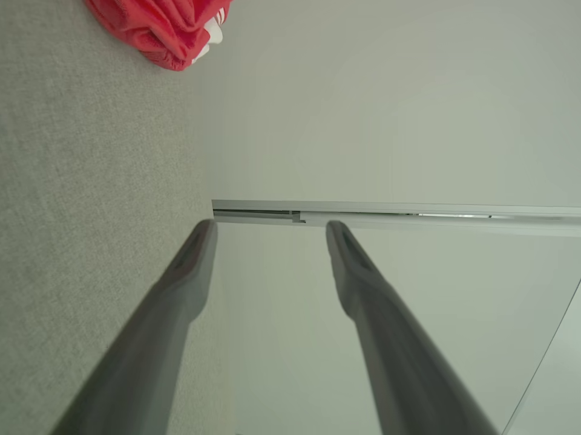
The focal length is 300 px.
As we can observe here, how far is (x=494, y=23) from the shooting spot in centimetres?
54.7

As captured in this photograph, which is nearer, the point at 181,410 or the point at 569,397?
the point at 181,410

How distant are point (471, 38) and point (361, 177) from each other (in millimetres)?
346

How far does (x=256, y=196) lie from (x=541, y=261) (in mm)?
761

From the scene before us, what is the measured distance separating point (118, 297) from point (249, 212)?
0.59 m

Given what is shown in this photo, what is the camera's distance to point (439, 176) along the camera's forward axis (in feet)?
2.29

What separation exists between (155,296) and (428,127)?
2.298ft

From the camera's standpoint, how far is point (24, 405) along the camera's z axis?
134mm

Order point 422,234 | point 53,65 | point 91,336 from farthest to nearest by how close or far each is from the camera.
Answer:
point 422,234
point 91,336
point 53,65

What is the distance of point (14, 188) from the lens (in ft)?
0.42

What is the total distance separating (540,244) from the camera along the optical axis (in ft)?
2.47

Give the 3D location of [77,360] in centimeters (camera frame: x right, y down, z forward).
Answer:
(-12.3, 8.3, 16.6)

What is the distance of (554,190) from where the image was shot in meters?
0.68

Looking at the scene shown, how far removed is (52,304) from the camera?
0.489ft

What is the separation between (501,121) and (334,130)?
1.156 ft

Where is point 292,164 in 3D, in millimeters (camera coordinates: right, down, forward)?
(4, -127, 707)

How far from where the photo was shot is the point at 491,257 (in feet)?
2.57

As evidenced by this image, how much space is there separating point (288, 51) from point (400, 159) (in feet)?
1.12

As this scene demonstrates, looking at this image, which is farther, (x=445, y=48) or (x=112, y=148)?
(x=445, y=48)

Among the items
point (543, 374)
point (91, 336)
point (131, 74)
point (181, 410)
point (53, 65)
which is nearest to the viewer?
point (53, 65)

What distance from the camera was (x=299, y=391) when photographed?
109.3 cm

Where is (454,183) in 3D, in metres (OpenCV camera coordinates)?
(0.385, -0.081, 0.701)

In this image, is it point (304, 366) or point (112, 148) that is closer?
point (112, 148)
